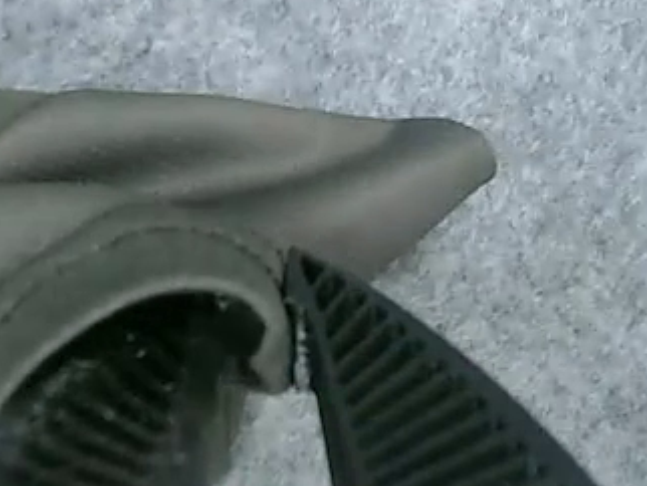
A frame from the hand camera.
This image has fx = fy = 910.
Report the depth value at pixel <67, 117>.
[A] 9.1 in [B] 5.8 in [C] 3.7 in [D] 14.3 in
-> [B]
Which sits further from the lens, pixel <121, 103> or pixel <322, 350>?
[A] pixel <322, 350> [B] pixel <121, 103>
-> [B]
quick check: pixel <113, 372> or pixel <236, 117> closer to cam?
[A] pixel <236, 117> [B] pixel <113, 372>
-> [B]
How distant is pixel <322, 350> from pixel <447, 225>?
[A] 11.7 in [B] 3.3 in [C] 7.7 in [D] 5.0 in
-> [B]
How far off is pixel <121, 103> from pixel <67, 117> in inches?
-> 0.4 in
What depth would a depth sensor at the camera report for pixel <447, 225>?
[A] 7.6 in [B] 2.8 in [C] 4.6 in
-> [A]
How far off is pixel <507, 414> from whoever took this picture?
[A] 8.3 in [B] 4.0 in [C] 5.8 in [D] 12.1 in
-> [B]
